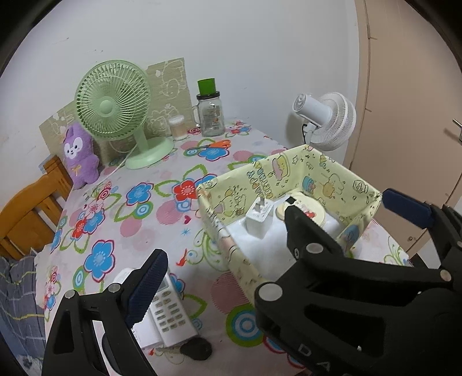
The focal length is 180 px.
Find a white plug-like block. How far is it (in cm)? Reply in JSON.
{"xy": [259, 217], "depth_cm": 22.5}
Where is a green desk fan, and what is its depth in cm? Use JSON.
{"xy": [113, 95], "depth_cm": 27.0}
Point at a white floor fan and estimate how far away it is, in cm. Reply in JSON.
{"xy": [329, 116], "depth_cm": 60.1}
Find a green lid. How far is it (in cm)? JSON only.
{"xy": [206, 85], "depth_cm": 42.6}
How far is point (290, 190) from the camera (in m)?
0.29
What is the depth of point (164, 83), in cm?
47.1
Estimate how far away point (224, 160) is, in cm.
42.4
